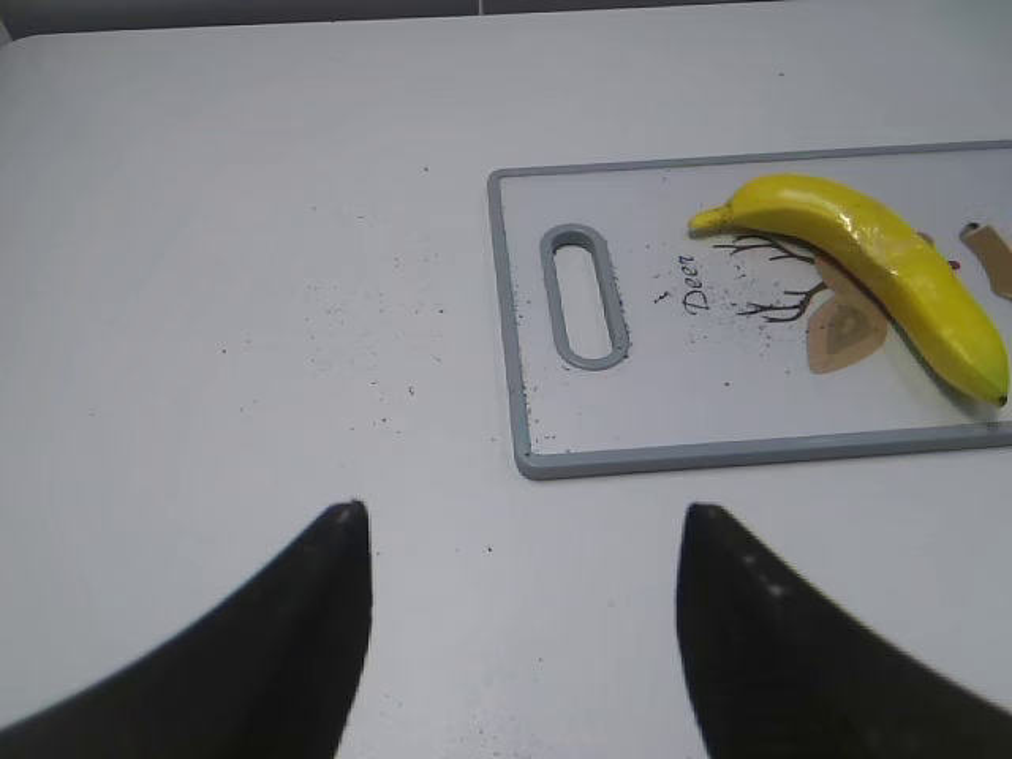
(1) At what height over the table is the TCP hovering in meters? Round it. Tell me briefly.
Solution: The fingertips are 0.22 metres off the table.
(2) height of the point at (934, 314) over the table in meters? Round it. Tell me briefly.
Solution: The point at (934, 314) is 0.03 metres above the table.
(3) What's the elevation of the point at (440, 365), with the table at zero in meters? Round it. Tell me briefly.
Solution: Measured up from the table, the point at (440, 365) is at 0.00 metres.
